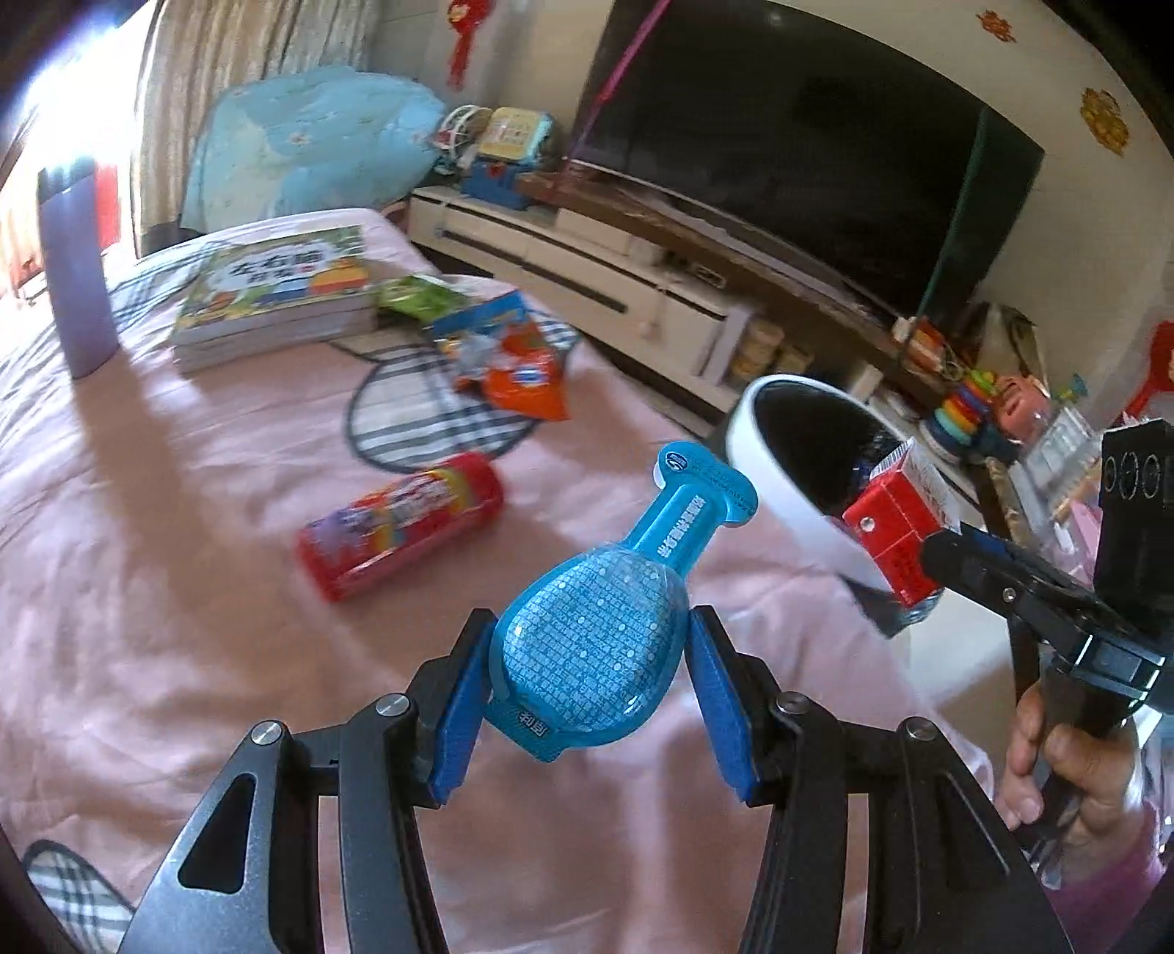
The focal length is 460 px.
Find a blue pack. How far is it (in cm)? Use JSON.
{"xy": [585, 654], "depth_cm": 10.2}
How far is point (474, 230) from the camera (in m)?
1.097
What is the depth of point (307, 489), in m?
0.199
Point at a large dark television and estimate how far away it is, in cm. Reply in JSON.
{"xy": [719, 120], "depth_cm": 82.9}
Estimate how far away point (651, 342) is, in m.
1.001
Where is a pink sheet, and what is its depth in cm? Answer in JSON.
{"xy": [202, 571], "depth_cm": 15.1}
